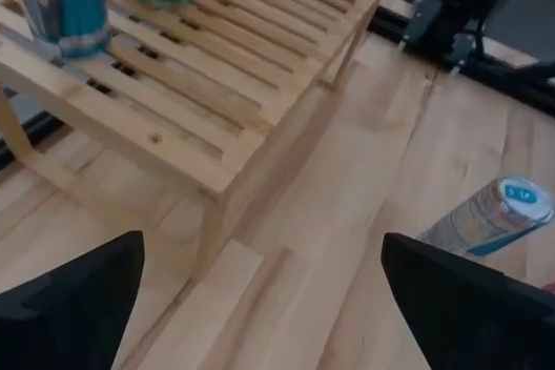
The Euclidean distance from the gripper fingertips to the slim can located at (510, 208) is 27.7 centimeters.
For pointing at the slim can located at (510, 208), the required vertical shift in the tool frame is down.
